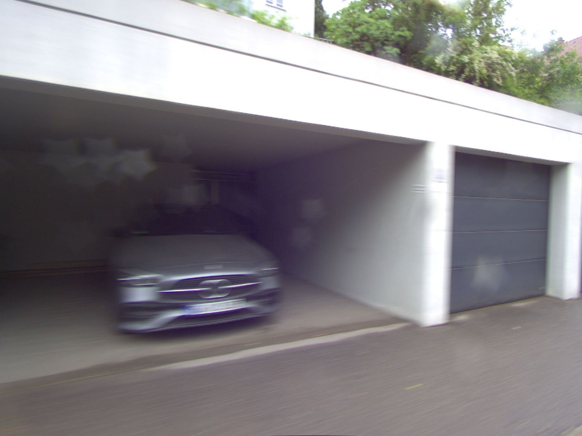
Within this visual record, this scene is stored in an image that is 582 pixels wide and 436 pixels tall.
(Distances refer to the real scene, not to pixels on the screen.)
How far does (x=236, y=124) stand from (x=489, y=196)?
12.7 ft

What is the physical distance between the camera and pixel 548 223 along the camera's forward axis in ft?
19.9

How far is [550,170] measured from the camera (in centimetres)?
598

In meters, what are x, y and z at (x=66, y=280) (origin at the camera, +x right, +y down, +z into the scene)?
(-3.99, 1.08, 6.68)

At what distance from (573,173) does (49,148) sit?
9.66 meters

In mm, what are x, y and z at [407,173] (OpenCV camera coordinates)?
(1512, -562, 4547)

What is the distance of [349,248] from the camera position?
5.75 m

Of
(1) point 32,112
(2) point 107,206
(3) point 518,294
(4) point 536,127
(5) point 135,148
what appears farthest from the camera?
(2) point 107,206

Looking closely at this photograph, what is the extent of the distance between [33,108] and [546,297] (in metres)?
7.72

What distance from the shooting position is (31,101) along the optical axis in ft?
13.2

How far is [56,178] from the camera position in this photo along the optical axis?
7.38 m

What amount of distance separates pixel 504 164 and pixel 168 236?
16.5 feet

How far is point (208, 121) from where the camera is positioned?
4.70 meters

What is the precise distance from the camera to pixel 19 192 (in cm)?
716

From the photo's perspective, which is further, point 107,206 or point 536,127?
point 107,206

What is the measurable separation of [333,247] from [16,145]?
243 inches

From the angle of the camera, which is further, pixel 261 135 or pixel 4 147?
pixel 4 147

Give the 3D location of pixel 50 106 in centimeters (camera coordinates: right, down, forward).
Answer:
(-265, -118, 417)

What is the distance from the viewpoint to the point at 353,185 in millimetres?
5594

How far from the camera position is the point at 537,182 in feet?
19.5

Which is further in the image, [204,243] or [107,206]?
[107,206]

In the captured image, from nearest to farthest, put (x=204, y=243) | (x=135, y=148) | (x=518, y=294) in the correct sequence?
(x=204, y=243)
(x=518, y=294)
(x=135, y=148)

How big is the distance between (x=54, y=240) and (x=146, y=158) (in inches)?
93.3
